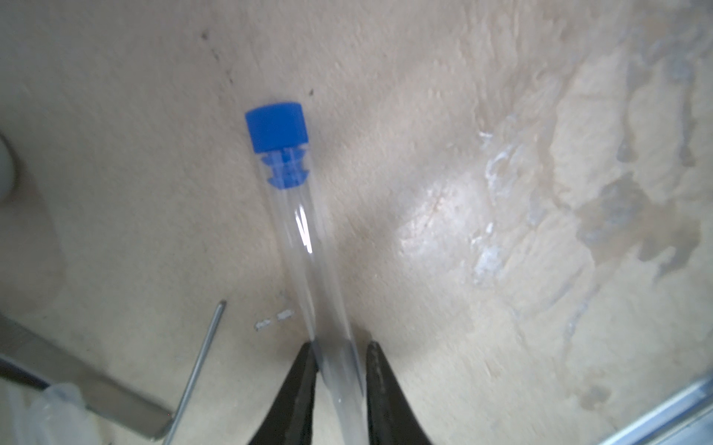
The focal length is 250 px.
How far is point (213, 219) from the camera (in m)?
0.083
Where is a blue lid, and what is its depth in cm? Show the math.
Pixel: (276, 122)
Edge pixels: (249, 132), (304, 120)
Size in pixels = √((304 − 249)² + (132 − 120)²) = 56 px
Physical size ≈ 1.6 cm
Depth = focal length × physical size ÷ size in pixels = 250 × 1.6 ÷ 56 = 7.1 cm
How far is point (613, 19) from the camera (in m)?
0.072
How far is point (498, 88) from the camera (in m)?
0.076
